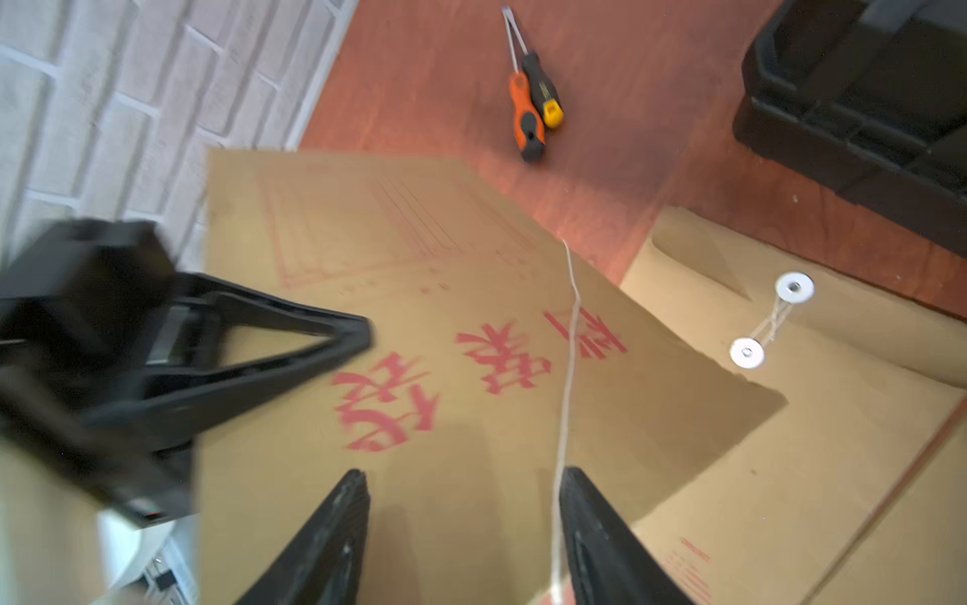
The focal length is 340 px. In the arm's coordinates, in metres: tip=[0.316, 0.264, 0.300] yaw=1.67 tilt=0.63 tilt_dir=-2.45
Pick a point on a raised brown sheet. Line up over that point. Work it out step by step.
Raised brown sheet: at (470, 314)
Spot straight below the gripper: (506, 443)
Offset right in the picture ≈ -0.032 m
Offset up in the picture ≈ 0.046 m
Picture right, in the arm's axes = (cos(yaw), sin(yaw)) = (cos(1.67), sin(1.67)) = (-0.099, 0.995)
Picture up, in the arm's axes = (-sin(yaw), cos(yaw)) = (-0.995, -0.099)
Move = offset right × picture right + offset up × picture up = -0.032 × (-0.099, 0.995) + 0.046 × (-0.995, -0.099) = (-0.043, -0.036) m
New position = tip + move = (0.316, 0.264) + (-0.043, -0.036) = (0.273, 0.228) m
Length of the move = √((-0.043)² + (-0.036)²) = 0.056 m
Lined up before the move (within 0.02 m)? 0.056 ≥ 0.02, so no
